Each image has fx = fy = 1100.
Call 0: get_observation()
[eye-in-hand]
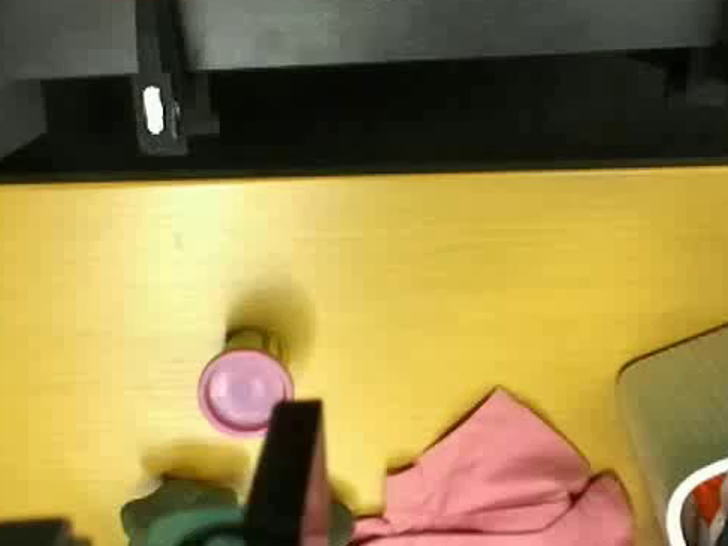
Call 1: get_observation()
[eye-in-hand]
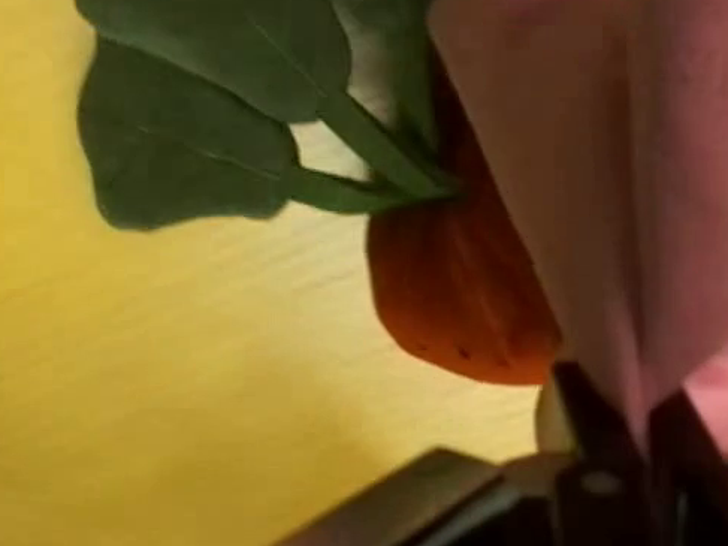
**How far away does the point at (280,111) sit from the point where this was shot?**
31.1 cm

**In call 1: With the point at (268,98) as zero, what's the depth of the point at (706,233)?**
-16.0 cm

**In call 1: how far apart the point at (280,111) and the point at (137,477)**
15.1 cm

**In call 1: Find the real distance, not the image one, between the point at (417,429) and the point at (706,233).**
23.7 cm

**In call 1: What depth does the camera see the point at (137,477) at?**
38.8 cm

